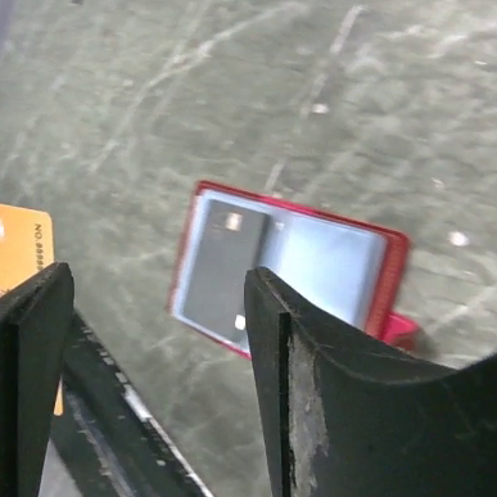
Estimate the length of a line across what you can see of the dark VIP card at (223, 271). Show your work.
Real span ≈ 8.5 cm
Edge pixels: (211, 330), (238, 208)
Apparent span = sqrt((238 - 211)^2 + (330 - 208)^2) = 125 px
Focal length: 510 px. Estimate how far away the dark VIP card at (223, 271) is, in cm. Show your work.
Depth = focal length * real span / apparent span = 510 * 8.5 / 125 = 34.7 cm
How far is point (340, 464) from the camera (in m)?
0.065
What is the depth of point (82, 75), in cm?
51.6
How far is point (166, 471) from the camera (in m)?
0.370
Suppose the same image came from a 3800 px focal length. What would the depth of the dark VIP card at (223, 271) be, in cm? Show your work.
Depth = focal length * real span / apparent span = 3800 * 8.5 / 125 = 258.4 cm
